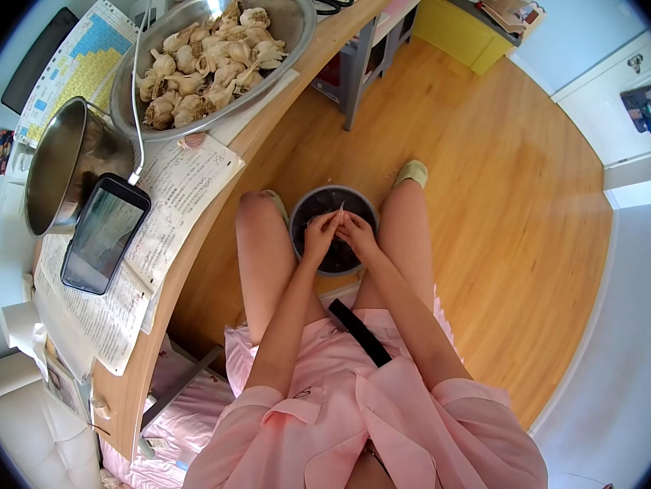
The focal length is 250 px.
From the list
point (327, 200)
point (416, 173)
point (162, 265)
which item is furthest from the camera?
point (416, 173)

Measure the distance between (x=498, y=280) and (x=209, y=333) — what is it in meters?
1.377

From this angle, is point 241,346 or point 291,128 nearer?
point 241,346

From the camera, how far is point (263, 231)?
18.98 inches

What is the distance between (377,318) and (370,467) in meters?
0.307

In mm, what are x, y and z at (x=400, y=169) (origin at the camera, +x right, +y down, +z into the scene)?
(320, -325, 1012)

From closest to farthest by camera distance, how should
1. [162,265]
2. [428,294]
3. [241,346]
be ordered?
1. [162,265]
2. [428,294]
3. [241,346]

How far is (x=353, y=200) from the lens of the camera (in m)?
0.741

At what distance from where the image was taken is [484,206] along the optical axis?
3.278 feet

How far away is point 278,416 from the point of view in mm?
250

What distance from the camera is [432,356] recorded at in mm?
340

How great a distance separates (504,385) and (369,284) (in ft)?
4.146

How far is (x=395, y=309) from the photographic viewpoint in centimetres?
41.9

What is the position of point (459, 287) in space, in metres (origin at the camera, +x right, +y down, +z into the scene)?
(0.595, 0.188, 0.993)

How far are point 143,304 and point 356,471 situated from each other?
317 millimetres

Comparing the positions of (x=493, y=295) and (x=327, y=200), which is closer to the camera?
(x=327, y=200)

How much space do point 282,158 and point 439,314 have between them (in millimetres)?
849

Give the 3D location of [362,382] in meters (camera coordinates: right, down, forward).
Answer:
(0.047, 0.178, 0.287)

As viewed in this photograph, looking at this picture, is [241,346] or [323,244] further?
[241,346]

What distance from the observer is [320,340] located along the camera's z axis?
468mm

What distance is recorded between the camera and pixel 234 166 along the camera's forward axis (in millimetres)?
260

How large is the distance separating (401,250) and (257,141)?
35.7 cm

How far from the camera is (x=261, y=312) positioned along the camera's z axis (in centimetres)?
47.2
